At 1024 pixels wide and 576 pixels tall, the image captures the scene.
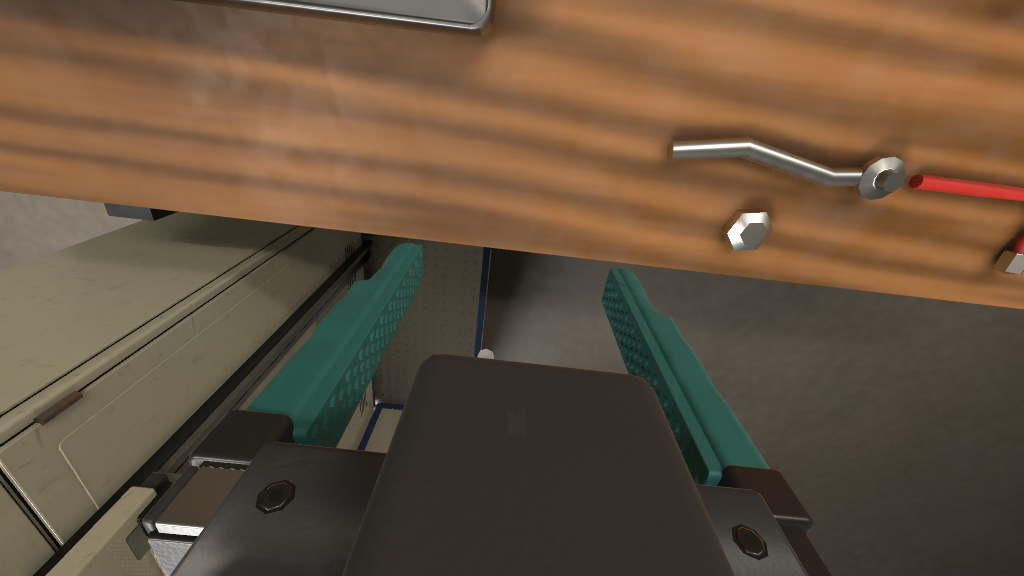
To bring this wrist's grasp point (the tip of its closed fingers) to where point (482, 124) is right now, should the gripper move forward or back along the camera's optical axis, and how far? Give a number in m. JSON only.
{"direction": "forward", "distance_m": 0.154}

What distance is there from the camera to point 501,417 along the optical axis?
0.042 meters

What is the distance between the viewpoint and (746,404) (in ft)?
4.937

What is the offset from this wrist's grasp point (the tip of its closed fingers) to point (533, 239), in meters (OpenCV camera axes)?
(0.020, -0.041, 0.202)

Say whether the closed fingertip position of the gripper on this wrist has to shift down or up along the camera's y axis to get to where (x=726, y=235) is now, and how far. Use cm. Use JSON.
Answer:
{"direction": "up", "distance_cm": 4.3}

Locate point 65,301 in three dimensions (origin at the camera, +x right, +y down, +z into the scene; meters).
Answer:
(-0.508, 0.015, 0.435)

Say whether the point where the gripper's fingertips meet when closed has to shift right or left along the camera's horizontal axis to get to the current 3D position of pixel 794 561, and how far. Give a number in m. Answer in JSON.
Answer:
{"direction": "right", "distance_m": 0.038}

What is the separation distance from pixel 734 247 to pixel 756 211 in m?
0.036

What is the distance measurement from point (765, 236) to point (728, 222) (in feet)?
0.109

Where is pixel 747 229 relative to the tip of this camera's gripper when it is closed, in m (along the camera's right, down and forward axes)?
(0.210, -0.046, 0.175)

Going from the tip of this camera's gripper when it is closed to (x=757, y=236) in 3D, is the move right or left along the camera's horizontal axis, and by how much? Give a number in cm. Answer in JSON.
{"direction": "right", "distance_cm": 22.1}

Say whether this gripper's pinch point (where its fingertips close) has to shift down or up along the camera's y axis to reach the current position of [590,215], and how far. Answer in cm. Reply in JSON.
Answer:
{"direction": "up", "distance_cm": 6.2}

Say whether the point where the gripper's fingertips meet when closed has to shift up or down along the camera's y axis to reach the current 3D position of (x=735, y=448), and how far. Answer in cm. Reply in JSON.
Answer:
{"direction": "down", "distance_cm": 4.1}

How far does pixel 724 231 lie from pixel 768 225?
3.6 centimetres

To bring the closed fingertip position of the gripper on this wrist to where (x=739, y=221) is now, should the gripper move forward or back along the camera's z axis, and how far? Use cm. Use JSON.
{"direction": "forward", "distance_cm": 17.6}

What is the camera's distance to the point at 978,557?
196.9 cm

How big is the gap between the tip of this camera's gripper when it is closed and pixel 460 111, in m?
0.210

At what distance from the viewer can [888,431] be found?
1.560 metres

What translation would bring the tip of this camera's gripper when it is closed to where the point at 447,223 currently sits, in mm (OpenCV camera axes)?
(-63, -55, 196)

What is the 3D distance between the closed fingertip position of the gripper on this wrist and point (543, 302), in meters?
1.141
